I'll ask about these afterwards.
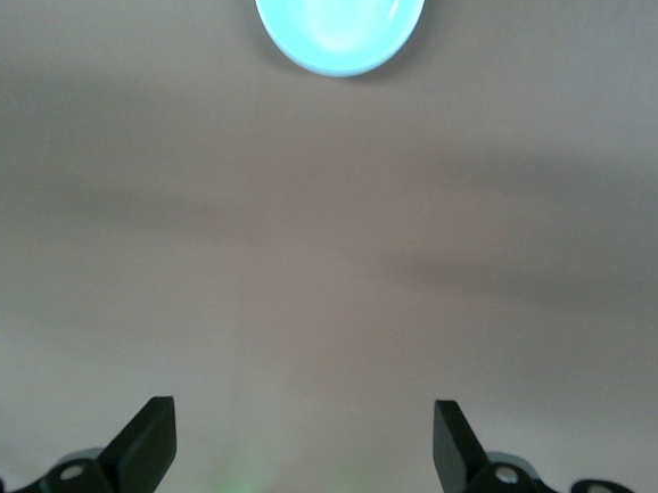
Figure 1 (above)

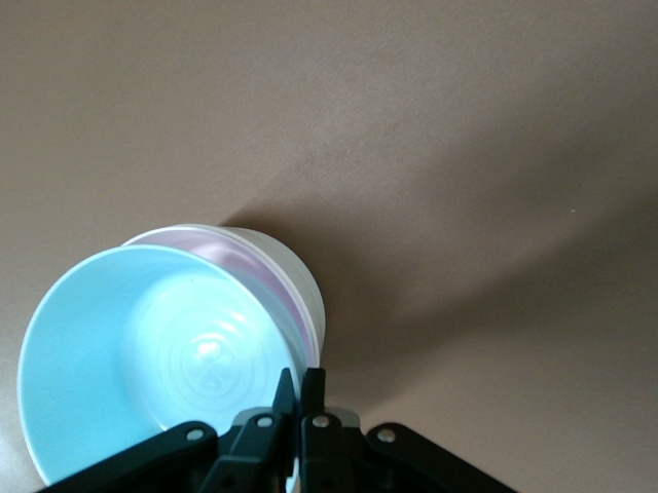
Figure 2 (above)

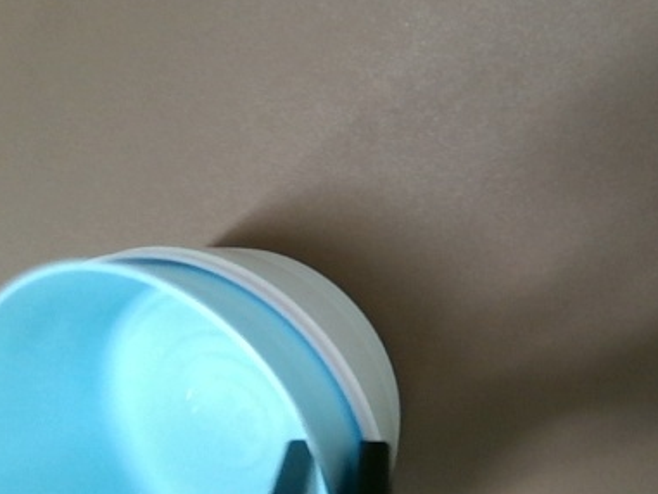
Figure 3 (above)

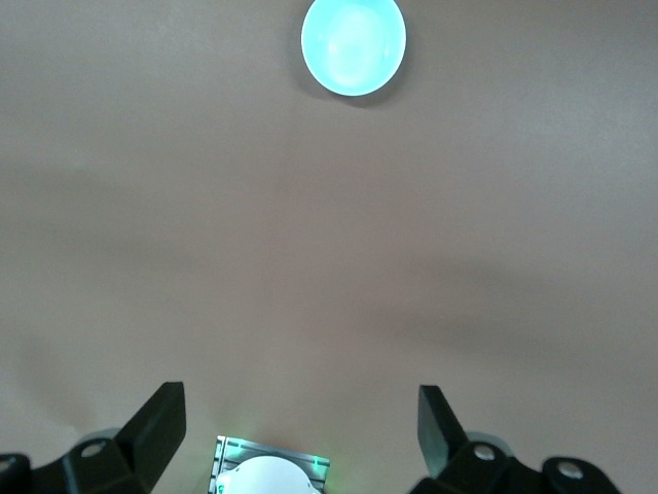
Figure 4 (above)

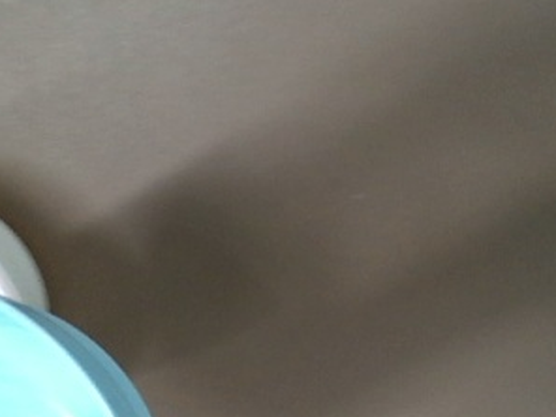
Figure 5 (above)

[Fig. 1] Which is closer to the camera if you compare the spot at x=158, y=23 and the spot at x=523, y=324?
the spot at x=158, y=23

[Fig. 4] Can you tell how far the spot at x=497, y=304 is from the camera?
23.0in

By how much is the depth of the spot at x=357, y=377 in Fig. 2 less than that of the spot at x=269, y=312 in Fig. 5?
2.2in

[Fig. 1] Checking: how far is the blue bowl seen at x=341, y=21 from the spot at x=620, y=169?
10.6in

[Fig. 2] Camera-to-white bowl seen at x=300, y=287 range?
7.6in

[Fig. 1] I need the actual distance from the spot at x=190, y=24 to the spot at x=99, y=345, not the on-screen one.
14.4in

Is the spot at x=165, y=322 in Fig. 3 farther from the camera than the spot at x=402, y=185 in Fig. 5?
no

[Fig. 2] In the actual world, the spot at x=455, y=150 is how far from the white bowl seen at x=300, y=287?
3.8in

